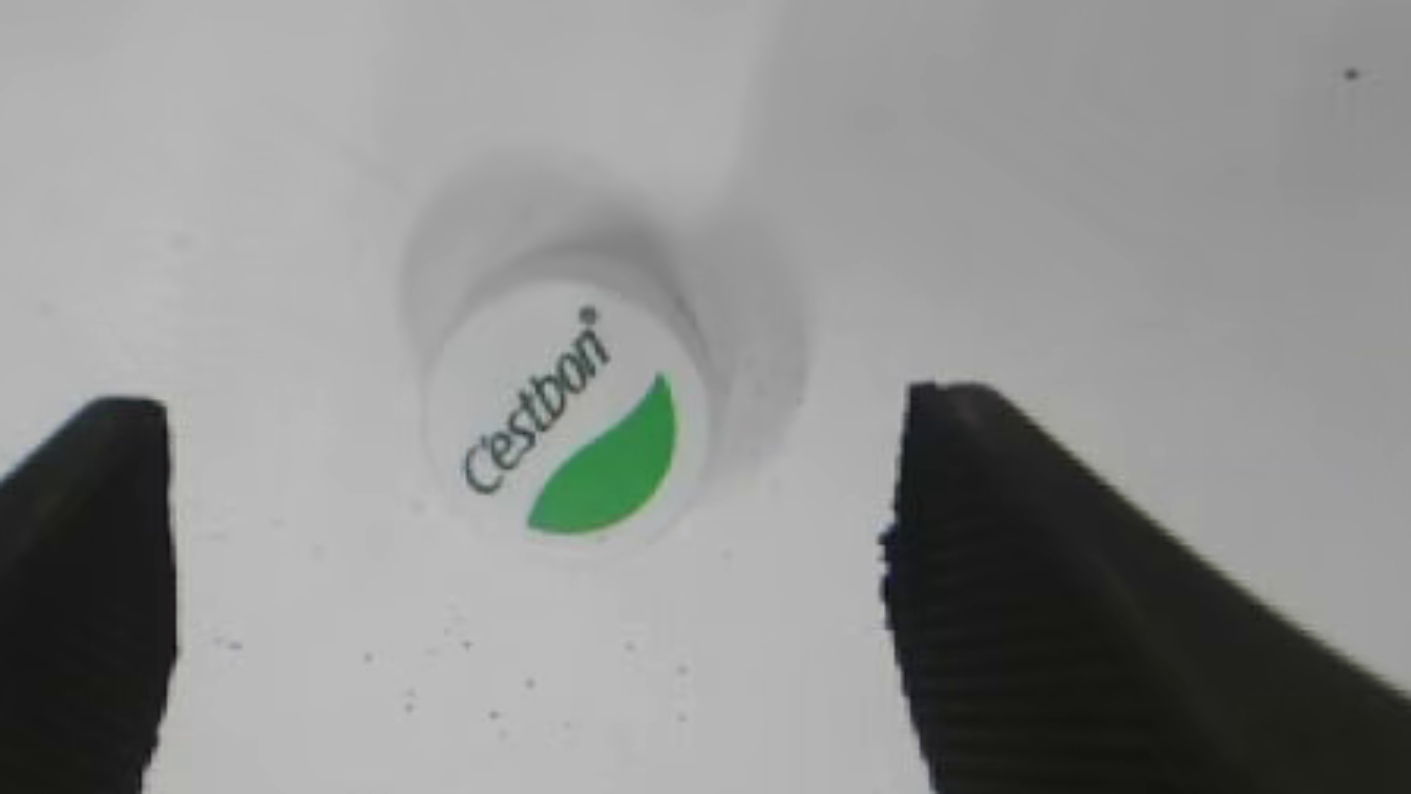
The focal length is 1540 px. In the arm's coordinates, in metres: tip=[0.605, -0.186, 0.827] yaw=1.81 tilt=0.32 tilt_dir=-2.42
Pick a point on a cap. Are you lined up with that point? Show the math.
Cap: pixel (571, 404)
Going straight down, the gripper lands at: (581, 397)
Error right in the picture ≈ -0.001 m
Error up in the picture ≈ -0.001 m
Picture right, in the arm's axes = (cos(yaw), sin(yaw)) = (cos(1.81), sin(1.81)) = (-0.237, 0.972)
Picture up, in the arm's axes = (-sin(yaw), cos(yaw)) = (-0.972, -0.237)
Move = error right * picture right + error up * picture up = -0.001 * (-0.237, 0.972) + (-0.001) * (-0.972, -0.237) = (0.001, -0.001) m
New position = tip + move = (0.605, -0.186) + (0.001, -0.001) = (0.606, -0.187) m
Length of the move = sqrt(0.001^2 + (-0.001)^2) = 0.001 m
Lined up (within 0.02 m)? 0.001 < 0.02, so yes
